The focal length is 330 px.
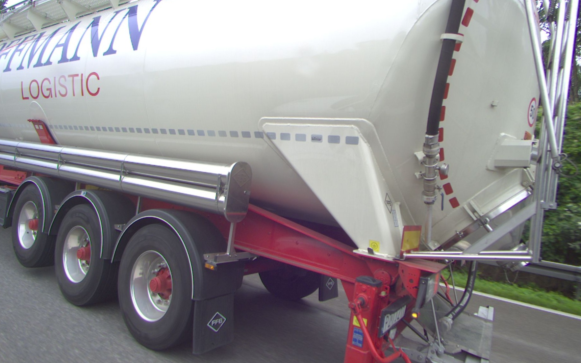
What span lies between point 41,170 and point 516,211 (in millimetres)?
5115

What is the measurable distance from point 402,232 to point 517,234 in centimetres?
71

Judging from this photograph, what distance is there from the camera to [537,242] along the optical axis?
210 centimetres

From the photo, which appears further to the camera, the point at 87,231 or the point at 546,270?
the point at 87,231

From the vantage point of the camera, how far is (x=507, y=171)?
189 cm

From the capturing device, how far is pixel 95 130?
3.91 metres

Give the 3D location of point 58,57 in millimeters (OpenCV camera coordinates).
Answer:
(-2798, -1432, 4165)

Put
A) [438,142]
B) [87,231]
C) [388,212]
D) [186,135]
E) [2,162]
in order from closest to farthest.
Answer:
[438,142]
[388,212]
[186,135]
[87,231]
[2,162]

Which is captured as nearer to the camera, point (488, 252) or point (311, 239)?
point (488, 252)

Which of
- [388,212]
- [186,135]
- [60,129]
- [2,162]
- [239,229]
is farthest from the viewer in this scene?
[2,162]

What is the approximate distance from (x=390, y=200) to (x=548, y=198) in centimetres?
88

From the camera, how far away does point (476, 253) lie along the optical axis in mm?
1838

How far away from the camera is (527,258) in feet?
7.28

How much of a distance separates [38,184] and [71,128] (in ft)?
6.78

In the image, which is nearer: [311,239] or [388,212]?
[388,212]

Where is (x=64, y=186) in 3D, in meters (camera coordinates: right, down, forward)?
(-2.92, 0.06, 4.39)

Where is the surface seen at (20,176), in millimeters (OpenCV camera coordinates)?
(-4638, -83, 5871)

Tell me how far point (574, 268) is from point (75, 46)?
4925 millimetres

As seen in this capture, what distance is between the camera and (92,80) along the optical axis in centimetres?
370

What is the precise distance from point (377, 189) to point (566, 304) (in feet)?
22.5

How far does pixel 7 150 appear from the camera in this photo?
610 cm

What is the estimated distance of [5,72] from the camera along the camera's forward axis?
502 centimetres

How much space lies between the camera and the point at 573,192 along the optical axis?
1.96m
